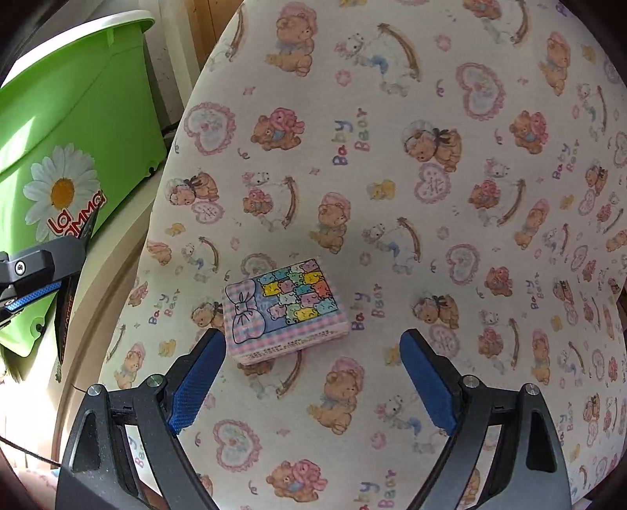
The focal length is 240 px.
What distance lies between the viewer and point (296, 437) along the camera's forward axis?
11.6cm

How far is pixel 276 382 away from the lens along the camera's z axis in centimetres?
14.0

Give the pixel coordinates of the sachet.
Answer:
(65, 314)

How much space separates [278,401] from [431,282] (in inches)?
5.59

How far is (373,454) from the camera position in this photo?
0.345 ft

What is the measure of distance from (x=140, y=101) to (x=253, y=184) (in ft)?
0.894

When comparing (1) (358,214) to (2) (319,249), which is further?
(2) (319,249)

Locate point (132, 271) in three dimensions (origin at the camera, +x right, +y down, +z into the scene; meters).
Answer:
(-0.229, 0.009, 0.242)

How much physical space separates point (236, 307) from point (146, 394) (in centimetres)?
8.7

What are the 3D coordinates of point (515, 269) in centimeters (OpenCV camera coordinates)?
(18.2, 0.5, 16.0)

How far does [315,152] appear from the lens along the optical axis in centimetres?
14.5

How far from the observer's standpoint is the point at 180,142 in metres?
0.122

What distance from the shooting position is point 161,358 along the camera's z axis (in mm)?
151

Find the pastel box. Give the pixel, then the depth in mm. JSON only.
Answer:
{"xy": [285, 310], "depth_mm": 139}

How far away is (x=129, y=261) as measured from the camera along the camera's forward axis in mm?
235

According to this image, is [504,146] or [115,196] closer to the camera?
[504,146]

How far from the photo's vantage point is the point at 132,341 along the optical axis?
0.159 m

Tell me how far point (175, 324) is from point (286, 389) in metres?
0.105
